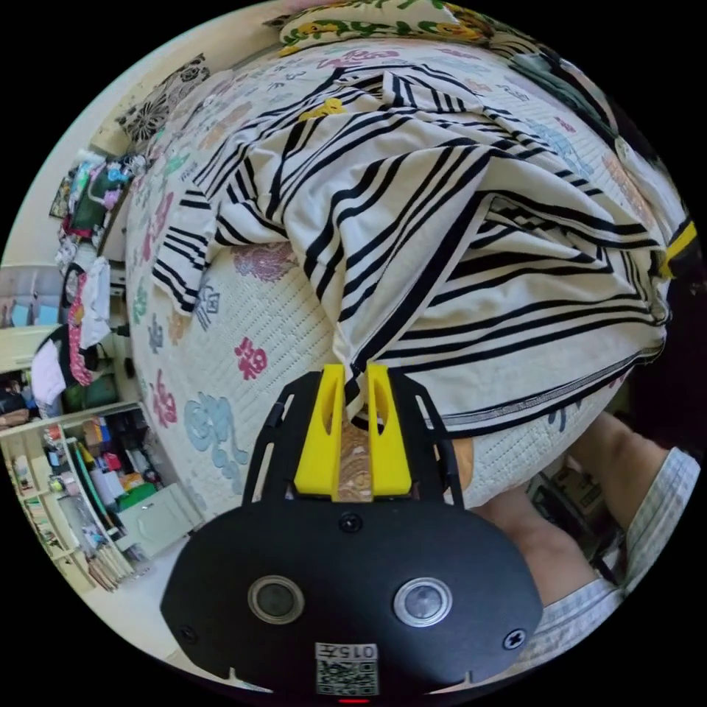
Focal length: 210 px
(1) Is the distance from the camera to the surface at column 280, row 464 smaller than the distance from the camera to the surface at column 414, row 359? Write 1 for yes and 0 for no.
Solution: 1
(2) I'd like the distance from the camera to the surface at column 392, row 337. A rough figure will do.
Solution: 6 in
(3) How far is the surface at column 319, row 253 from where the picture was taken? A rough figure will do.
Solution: 6 in
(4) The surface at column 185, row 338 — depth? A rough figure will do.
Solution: 9 in
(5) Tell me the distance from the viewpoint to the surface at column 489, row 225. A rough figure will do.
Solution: 5 in
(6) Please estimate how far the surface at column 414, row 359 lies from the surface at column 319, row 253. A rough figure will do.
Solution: 4 in
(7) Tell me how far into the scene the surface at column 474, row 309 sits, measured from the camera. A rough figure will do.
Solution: 5 in
